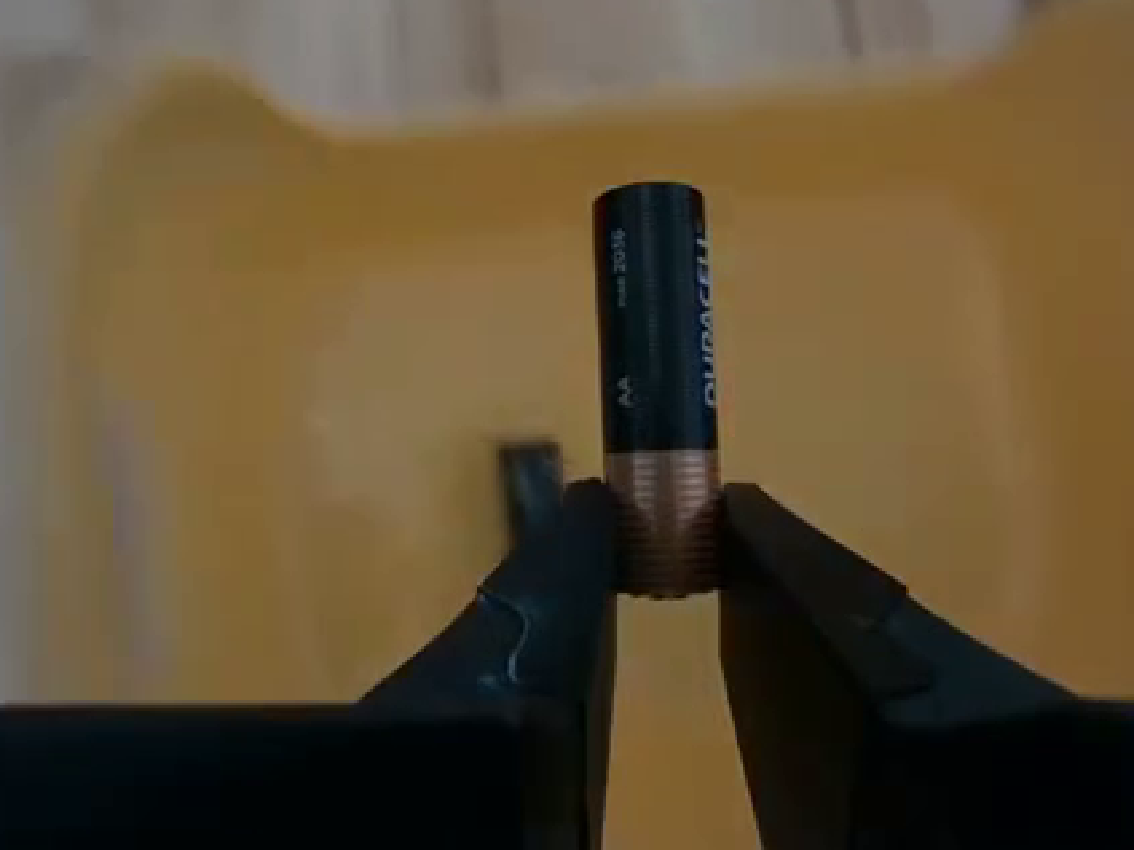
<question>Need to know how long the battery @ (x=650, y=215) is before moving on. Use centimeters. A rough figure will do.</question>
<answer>Around 4 cm, longest side.</answer>
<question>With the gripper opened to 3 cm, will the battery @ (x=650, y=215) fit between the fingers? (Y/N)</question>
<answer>Y</answer>
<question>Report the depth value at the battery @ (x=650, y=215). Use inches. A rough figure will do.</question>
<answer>Roughly 4 in.</answer>
